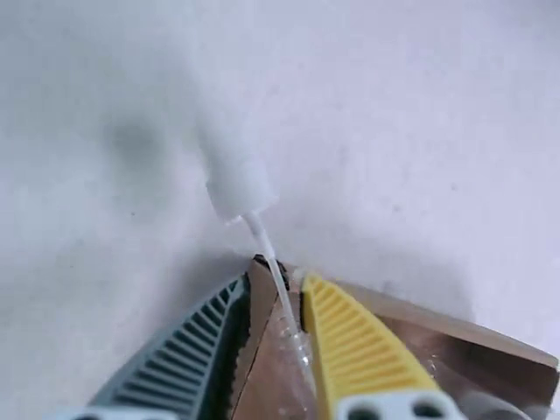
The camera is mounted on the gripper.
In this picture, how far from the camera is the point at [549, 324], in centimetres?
27.9
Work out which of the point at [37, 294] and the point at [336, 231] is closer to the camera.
point at [37, 294]
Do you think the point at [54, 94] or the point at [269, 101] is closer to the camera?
point at [54, 94]
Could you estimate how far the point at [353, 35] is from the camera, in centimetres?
20.6
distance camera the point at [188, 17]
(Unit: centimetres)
17.8
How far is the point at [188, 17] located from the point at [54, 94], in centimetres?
6.6
